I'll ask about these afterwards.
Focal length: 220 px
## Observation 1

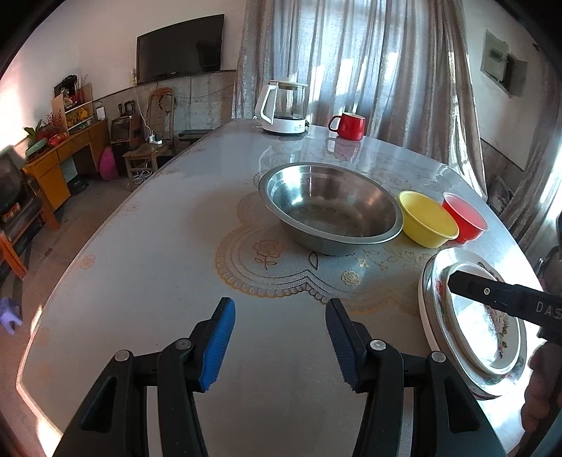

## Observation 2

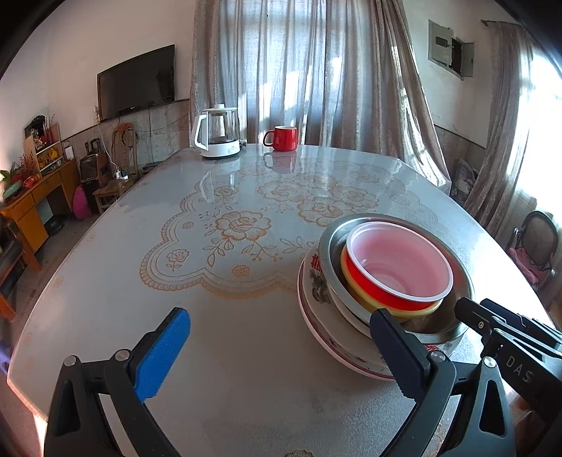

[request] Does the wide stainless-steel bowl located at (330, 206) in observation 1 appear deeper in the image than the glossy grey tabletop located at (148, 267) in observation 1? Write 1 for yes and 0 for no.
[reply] 1
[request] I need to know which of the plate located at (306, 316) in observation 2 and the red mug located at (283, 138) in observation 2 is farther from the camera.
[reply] The red mug.
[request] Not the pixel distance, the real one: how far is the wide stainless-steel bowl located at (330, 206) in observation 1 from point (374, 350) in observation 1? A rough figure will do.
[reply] 10 inches.
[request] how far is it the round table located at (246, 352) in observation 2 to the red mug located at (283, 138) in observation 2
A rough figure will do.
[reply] 27 inches.
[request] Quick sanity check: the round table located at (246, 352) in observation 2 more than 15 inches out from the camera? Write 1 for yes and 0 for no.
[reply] 0
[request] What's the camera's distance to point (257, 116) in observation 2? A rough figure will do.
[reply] 62 inches.
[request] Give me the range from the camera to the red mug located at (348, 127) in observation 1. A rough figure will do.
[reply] 24 inches.
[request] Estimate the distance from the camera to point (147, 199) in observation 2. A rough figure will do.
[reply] 16 inches.
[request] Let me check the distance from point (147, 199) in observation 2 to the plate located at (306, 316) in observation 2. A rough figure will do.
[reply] 17 inches.
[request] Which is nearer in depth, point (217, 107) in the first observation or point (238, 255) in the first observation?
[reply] Point (238, 255) in the first observation.
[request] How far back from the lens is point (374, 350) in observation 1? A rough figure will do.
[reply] 3 inches.
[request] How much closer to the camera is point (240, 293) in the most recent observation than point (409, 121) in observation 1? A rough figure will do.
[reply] 42 inches.
